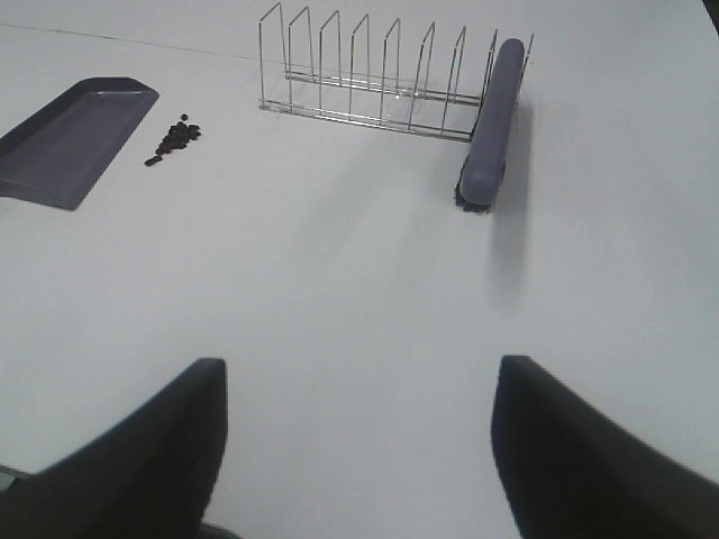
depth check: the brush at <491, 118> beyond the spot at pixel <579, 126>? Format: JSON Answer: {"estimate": false}
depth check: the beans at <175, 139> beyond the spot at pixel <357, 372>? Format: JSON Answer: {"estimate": true}
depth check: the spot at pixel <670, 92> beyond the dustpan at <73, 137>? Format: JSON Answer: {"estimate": true}
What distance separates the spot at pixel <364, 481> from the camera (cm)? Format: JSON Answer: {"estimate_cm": 35.8}
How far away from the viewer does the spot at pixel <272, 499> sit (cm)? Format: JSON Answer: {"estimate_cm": 34.9}
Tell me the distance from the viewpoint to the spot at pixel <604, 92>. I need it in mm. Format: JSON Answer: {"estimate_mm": 715}
